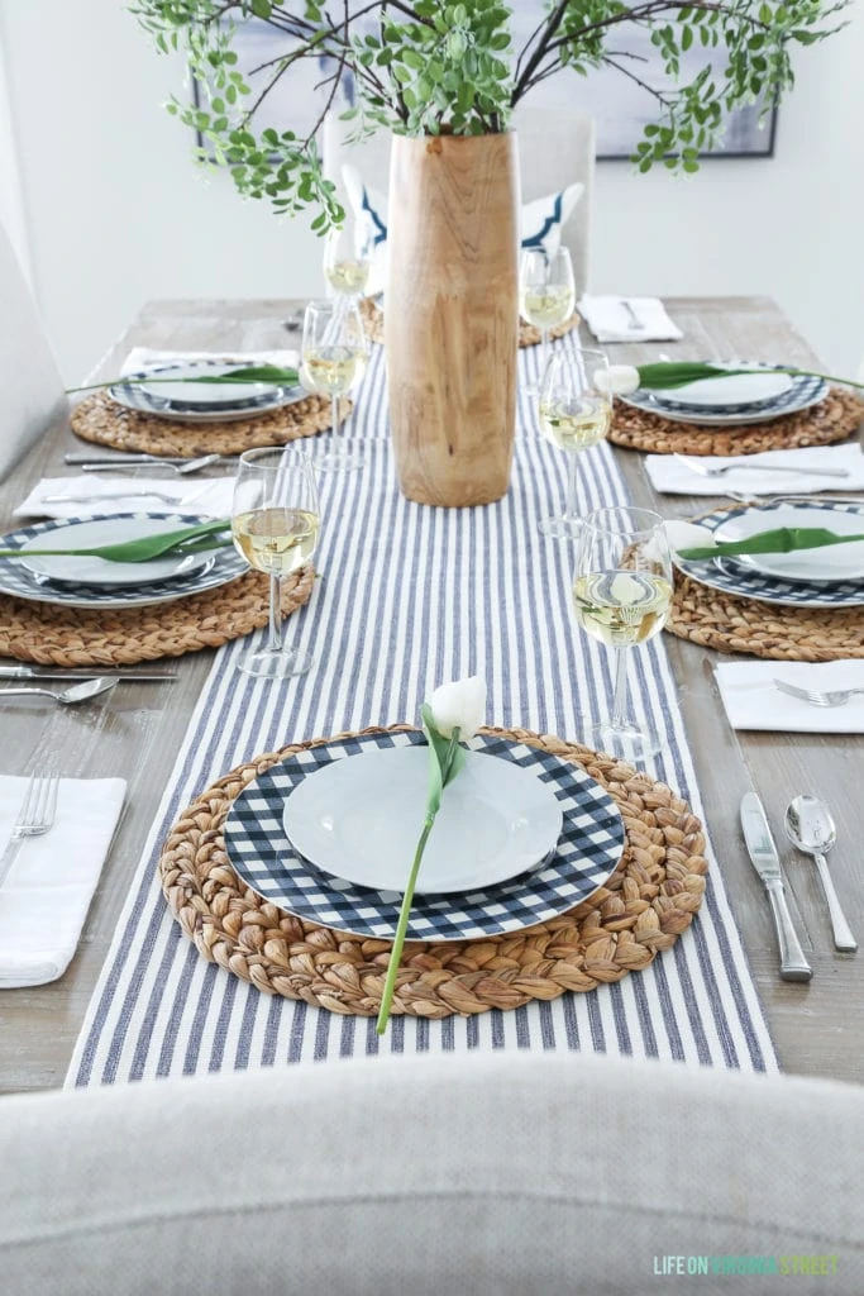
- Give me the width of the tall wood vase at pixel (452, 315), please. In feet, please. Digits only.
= 0.5
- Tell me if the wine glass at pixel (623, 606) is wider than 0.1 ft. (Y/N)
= Y
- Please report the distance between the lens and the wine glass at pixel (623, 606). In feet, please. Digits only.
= 6.1
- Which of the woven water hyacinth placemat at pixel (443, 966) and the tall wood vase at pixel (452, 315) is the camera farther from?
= tall wood vase
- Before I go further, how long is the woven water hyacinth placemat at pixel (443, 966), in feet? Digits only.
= 1.2
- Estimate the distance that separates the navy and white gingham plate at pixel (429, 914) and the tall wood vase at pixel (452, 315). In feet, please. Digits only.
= 3.1
